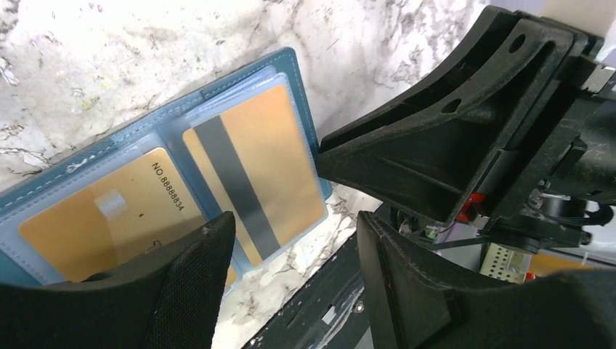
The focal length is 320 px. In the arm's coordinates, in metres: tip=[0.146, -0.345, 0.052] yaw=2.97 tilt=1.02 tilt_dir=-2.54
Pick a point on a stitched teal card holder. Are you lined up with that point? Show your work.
Stitched teal card holder: at (294, 70)
Spot straight below the gripper: (261, 207)
Error right in the image ~ 0.029 m
Error up in the image ~ 0.070 m
Image right, in the arm's axes = (cos(yaw), sin(yaw)) = (cos(2.97), sin(2.97)) = (-0.985, 0.171)
Image up, in the arm's axes = (-sin(yaw), cos(yaw)) = (-0.171, -0.985)
Move = error right * image right + error up * image up = 0.029 * (-0.985, 0.171) + 0.070 * (-0.171, -0.985) = (-0.041, -0.064) m
New position = tip + move = (0.146, -0.345) + (-0.041, -0.064) = (0.105, -0.409) m
Length of the move = sqrt((-0.041)**2 + (-0.064)**2) = 0.076 m
Lined up (within 0.02 m)? 0.076 >= 0.02, so no
